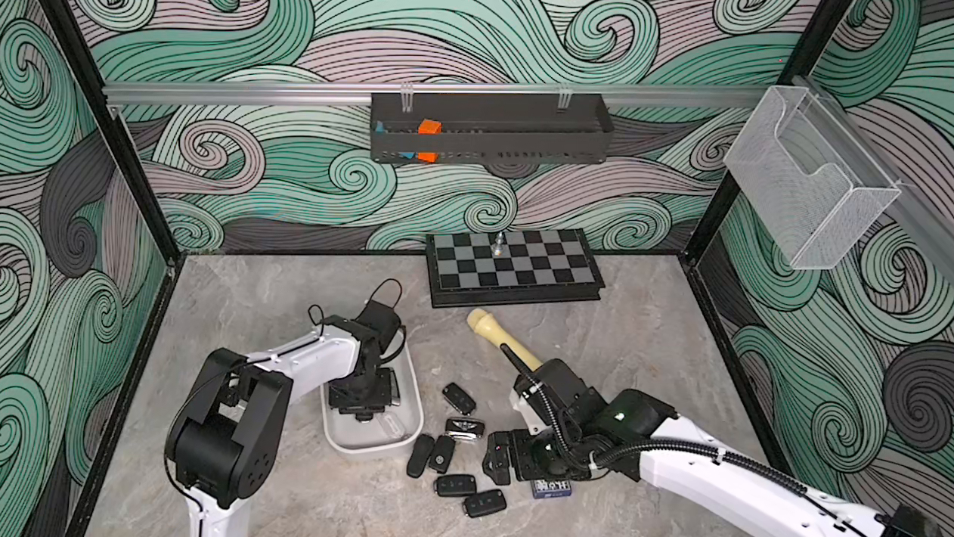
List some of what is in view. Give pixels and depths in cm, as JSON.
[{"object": "black silver chessboard", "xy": [499, 268], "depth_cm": 115.7}, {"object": "black flip key with ring", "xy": [452, 391], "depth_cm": 99.9}]
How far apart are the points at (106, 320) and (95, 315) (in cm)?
3.8
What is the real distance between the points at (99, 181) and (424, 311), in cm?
65.6
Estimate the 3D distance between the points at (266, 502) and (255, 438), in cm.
41.6
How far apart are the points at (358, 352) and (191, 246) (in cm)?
72.2
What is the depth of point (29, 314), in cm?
81.4
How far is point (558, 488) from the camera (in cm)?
87.4
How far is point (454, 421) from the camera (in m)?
0.96
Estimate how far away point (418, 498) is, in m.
0.89
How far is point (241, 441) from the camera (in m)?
0.53
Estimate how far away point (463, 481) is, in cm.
88.5
